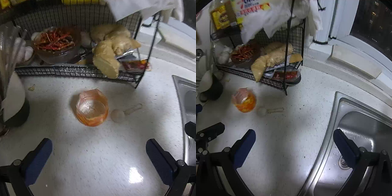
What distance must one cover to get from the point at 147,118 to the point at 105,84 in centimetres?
13.5

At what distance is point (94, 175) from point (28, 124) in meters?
0.19

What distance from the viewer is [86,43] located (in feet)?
0.85

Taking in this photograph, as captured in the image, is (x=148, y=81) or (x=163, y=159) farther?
(x=148, y=81)

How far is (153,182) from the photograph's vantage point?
0.18 meters

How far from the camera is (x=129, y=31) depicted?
265 mm

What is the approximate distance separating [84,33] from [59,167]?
327 mm

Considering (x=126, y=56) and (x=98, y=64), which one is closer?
(x=98, y=64)

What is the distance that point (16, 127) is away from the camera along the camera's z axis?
8.57 inches

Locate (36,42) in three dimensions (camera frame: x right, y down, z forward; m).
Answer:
(-0.161, -0.148, 0.231)

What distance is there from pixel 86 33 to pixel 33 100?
0.22 metres

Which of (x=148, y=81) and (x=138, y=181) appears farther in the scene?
(x=148, y=81)

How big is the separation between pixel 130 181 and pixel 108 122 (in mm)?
147

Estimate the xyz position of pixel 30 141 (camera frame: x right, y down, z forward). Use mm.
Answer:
(-158, 98, 209)

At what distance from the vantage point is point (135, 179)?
183 mm

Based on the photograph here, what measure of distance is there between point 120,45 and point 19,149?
335 millimetres

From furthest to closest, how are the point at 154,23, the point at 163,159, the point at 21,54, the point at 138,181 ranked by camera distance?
the point at 154,23, the point at 21,54, the point at 138,181, the point at 163,159

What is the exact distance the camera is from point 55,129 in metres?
0.23

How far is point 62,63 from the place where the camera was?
0.795 feet

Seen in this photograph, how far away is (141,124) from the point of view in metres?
0.24

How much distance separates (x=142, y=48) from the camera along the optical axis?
0.32m

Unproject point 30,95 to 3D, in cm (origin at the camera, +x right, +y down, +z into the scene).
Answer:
(-18.1, -0.9, 25.7)

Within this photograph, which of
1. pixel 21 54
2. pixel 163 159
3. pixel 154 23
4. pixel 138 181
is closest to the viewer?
pixel 163 159
